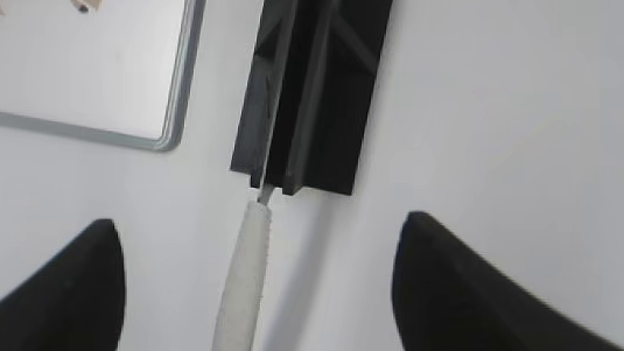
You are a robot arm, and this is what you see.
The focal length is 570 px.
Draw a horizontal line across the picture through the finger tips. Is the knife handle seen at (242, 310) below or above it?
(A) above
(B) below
B
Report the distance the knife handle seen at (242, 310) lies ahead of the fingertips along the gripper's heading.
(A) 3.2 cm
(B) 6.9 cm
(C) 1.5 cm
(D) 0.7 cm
B
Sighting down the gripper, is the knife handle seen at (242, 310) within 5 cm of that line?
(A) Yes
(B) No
B
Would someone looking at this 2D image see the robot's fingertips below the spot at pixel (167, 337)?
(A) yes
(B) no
B
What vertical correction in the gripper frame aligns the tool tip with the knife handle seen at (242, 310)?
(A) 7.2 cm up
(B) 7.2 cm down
B
